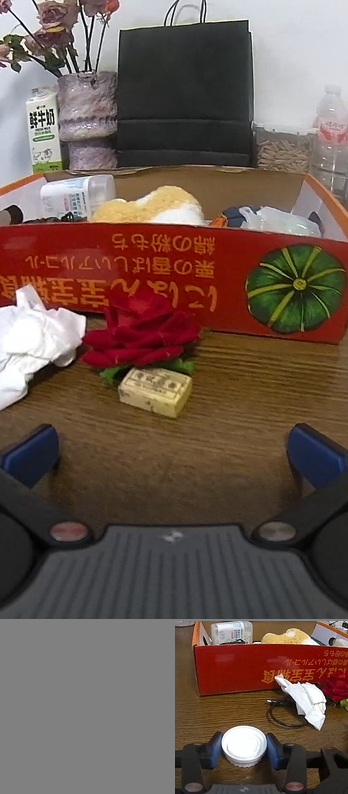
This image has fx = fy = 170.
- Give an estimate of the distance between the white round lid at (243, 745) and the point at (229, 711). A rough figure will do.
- About 0.08 m apart.
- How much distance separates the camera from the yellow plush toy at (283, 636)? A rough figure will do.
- It's 0.31 m away.
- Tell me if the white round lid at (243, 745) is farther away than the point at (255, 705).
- No.
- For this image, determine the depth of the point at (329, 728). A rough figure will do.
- Roughly 0.20 m from the viewpoint.
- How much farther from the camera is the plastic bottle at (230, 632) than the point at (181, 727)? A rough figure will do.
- Just about 0.14 m.
